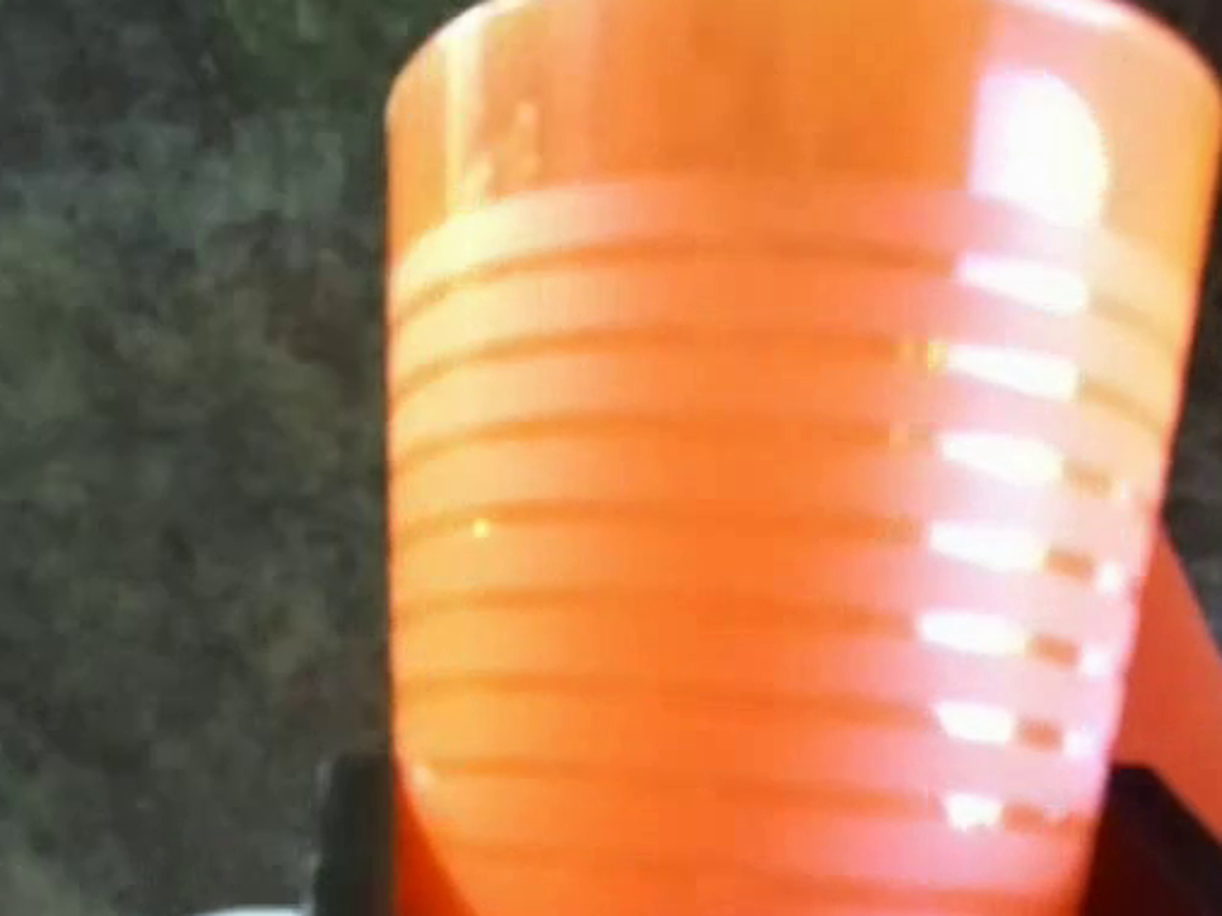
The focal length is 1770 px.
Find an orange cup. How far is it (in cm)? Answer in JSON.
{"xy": [801, 174], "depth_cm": 12.2}
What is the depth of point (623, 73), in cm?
12.5
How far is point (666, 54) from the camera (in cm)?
12.3
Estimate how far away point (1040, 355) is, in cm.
12.6
